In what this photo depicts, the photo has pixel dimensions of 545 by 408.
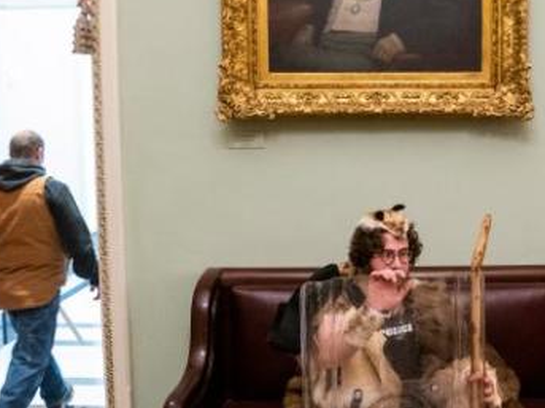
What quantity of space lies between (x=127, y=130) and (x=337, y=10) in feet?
3.53

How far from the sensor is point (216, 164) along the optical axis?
3535 mm

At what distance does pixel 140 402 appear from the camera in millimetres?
3699

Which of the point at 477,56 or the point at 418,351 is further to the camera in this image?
the point at 477,56

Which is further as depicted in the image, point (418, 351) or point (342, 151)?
point (342, 151)

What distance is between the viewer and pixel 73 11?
19.4ft

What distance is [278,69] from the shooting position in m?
3.40

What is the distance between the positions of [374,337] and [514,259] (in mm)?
1185

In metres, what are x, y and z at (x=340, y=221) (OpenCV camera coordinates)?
(0.32, 0.08, 3.49)

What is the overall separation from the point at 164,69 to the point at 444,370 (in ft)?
6.08

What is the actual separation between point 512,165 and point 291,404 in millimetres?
1402

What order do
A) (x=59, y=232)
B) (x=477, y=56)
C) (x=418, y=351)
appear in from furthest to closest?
(x=59, y=232) → (x=477, y=56) → (x=418, y=351)

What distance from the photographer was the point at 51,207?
3.88 metres

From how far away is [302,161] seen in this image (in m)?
3.48

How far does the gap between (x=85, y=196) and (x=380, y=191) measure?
3.41m

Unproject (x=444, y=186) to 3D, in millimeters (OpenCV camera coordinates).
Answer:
(776, -79, 3400)

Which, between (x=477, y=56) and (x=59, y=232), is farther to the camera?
(x=59, y=232)

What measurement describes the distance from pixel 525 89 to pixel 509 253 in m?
0.74

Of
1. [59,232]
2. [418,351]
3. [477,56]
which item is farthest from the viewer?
[59,232]

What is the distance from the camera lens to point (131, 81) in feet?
11.6

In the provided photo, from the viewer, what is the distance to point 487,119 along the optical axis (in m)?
3.32

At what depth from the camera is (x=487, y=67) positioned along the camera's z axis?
3254mm

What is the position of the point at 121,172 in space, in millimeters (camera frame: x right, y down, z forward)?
(-655, -145, 3577)
